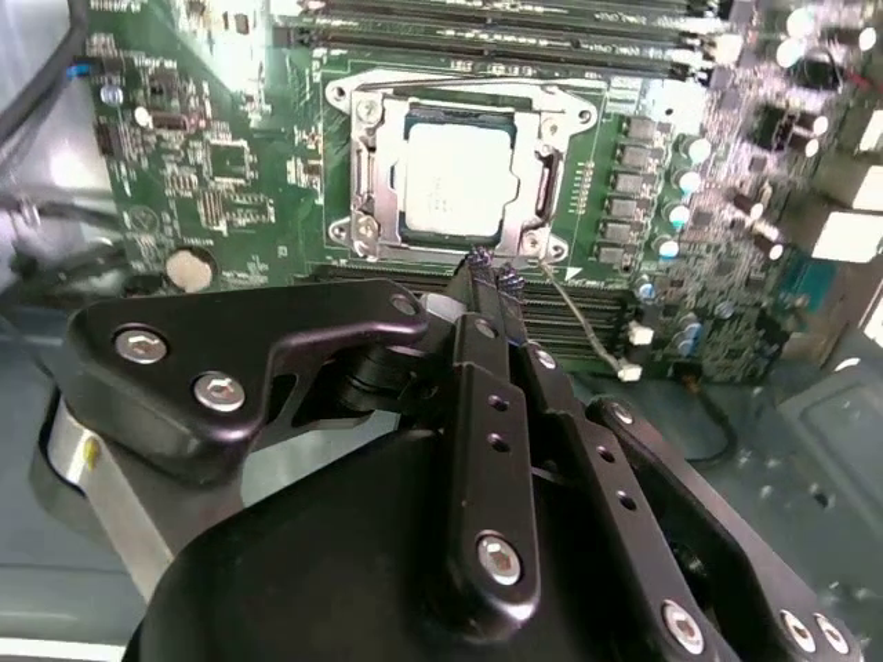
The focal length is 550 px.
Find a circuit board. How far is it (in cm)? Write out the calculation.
Location: (290, 141)
Endpoints: (113, 191), (805, 191)
Apparent size = 805 - 113 = 692 px
Real size ~ 28.5 cm
Distance from the camera = focal length * real size / apparent size = 550 * 28.5 / 692 = 22.7 cm
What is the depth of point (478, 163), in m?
0.211
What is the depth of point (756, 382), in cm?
26.8
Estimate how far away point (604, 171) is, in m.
0.219
